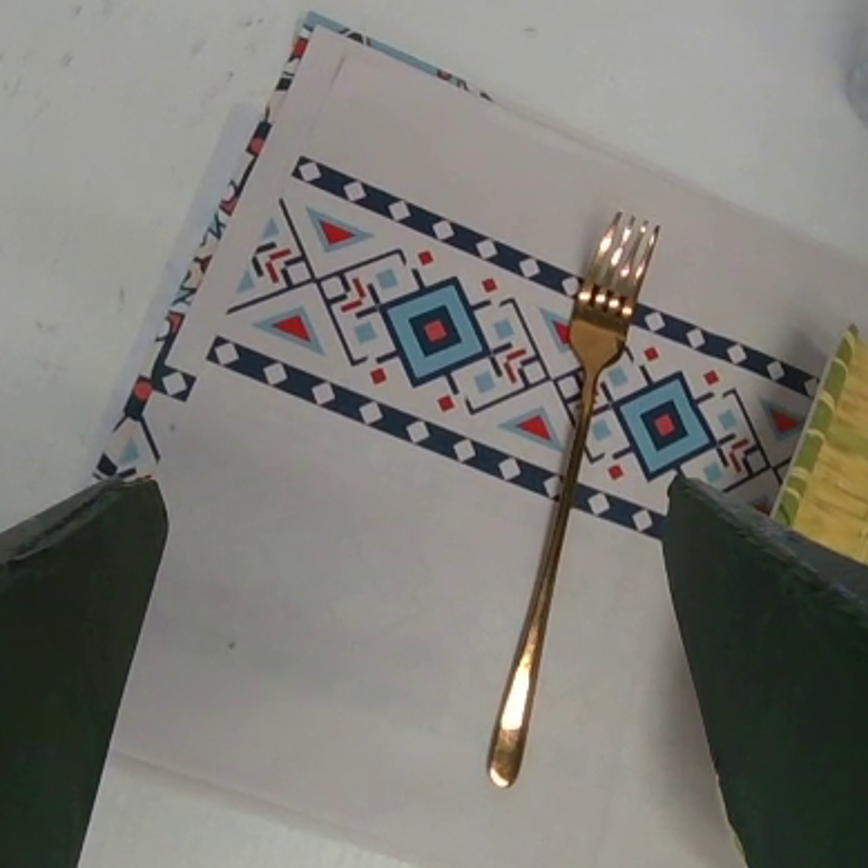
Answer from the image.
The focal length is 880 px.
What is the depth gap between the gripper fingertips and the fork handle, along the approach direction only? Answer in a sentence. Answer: Projected onto the approach axis, the distance from the fingertips to the fork handle comes to 2.8 cm.
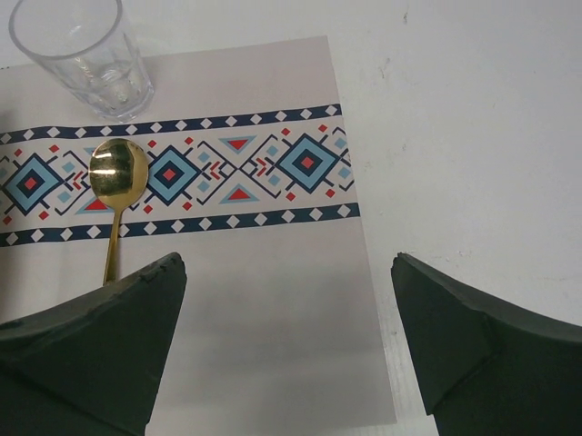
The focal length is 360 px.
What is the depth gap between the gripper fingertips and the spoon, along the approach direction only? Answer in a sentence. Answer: Projected onto the approach axis, the distance from the fingertips to the spoon comes to 8.9 cm.
